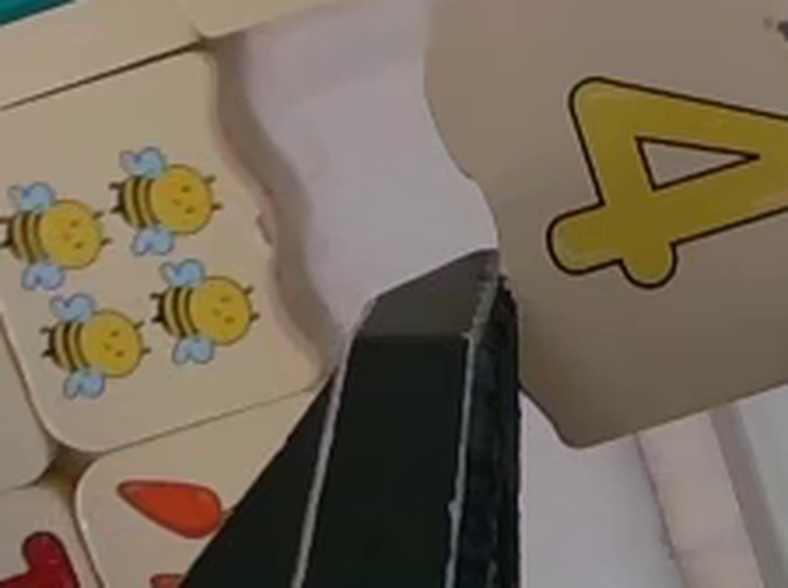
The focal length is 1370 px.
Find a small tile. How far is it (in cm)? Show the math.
Pixel: (113, 211)
Edge pixels: (76, 92), (187, 424)
Size in the image = √((187 - 76)² + (424 - 92)²) = 350 px
Actual size ≈ 3.5 cm
Depth = focal length · actual size / size in the image = 1370 · 3.5 / 350 = 13.7 cm
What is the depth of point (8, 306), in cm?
13.6
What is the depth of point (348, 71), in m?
0.135
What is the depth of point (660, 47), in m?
0.099
